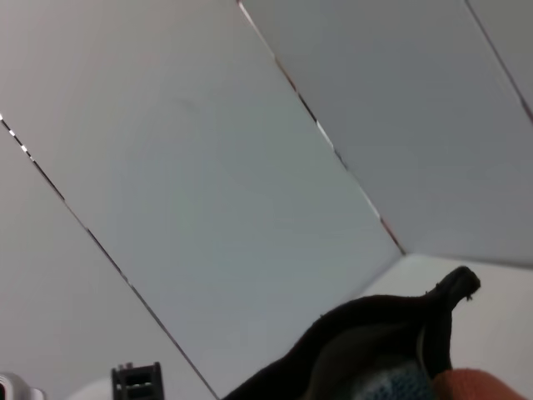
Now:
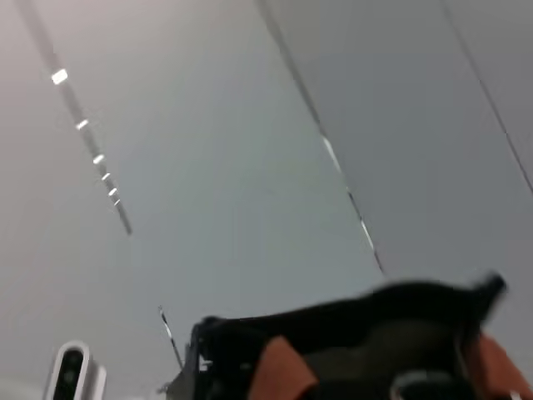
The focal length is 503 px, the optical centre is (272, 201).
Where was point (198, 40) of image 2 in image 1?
out of view
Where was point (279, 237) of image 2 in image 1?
[229, 162]
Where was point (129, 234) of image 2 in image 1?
[59, 198]
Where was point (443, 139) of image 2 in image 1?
[386, 13]
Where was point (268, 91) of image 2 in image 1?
out of view
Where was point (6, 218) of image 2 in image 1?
out of view
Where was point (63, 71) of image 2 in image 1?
out of view
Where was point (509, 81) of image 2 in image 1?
out of view
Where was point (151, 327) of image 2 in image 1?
[114, 289]
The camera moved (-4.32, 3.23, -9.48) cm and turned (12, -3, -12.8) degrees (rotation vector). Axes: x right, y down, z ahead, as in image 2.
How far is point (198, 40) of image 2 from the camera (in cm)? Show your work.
Match in image 1: out of view, so can't triangulate
Estimated depth ≈ 94.4 cm
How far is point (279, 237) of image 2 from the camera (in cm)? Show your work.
Match in image 1: (229, 162)
Lens distortion: small
Without the rotation = (229, 162) rotated by (-12, 3, 12.8) degrees = (253, 261)
Parallax in x = 253 - 279 = -26 px
Pixels from centre = 253 - 272 = -19 px
Depth = (focal length · move right - pixels from centre · move ahead) / parallax = (503 · (-4.32) - (-19) · (-9.48)) / (-26) = (-2172.96 - 180.12) / (-26) = -2353.08 / (-26) = 90.5 cm
